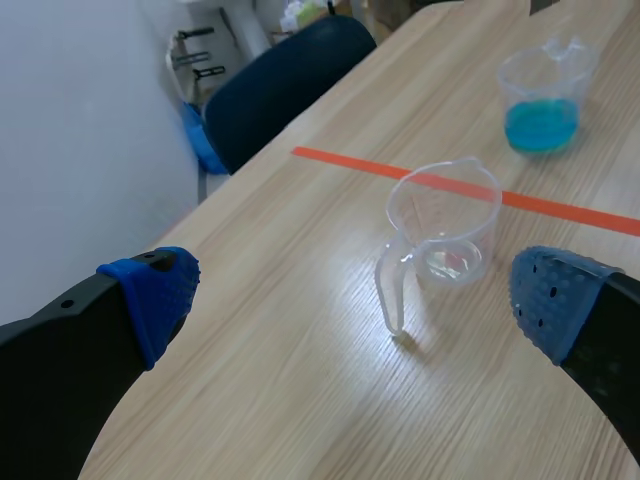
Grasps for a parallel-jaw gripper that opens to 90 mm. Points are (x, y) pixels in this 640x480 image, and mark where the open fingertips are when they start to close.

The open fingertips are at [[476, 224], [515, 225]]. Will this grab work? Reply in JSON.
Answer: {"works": true}

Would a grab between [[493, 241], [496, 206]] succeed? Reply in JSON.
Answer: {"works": false, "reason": "too_narrow"}

